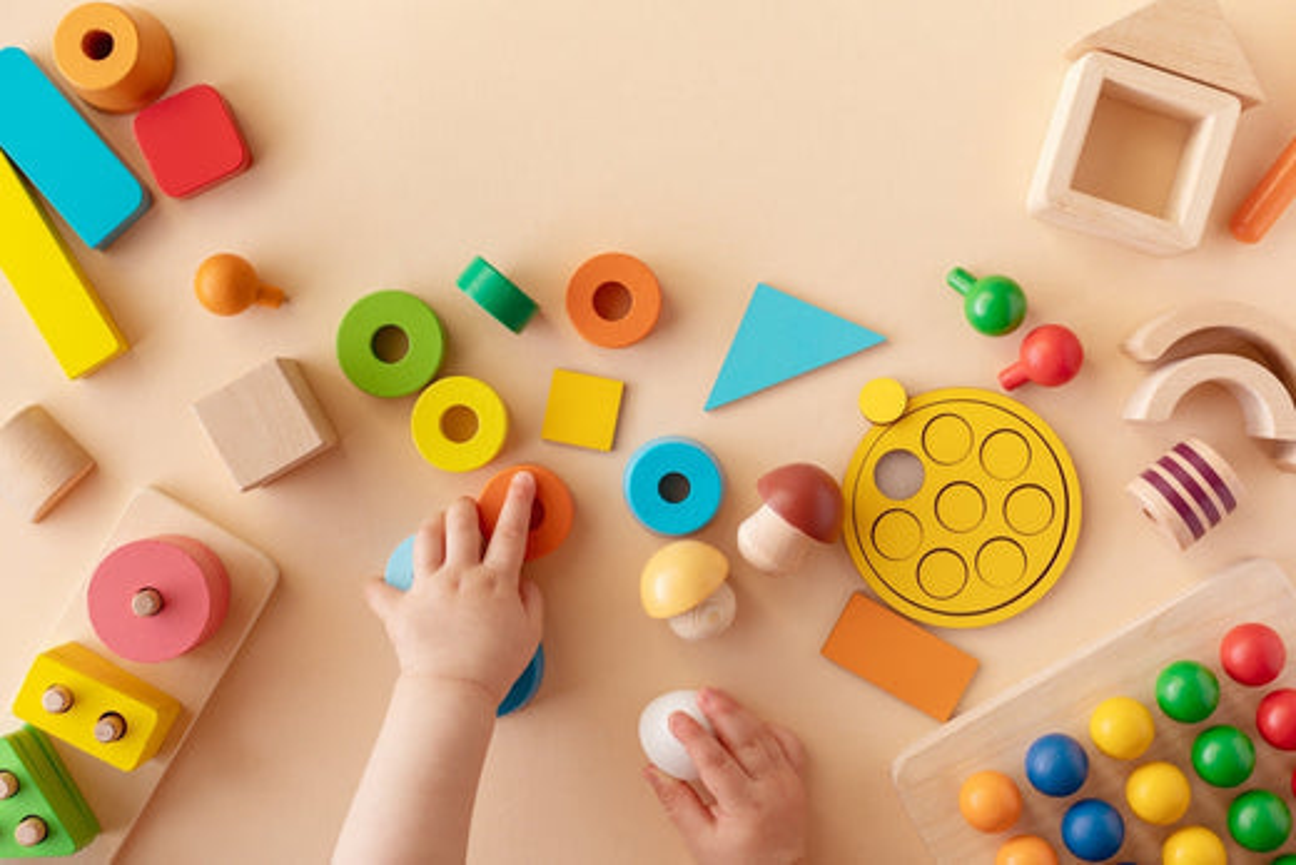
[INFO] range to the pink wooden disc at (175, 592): 68.6 centimeters.
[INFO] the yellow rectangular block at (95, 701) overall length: 6.6 centimeters.
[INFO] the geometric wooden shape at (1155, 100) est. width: 9.3 centimeters.
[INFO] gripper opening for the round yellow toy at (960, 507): 10.8 centimeters.
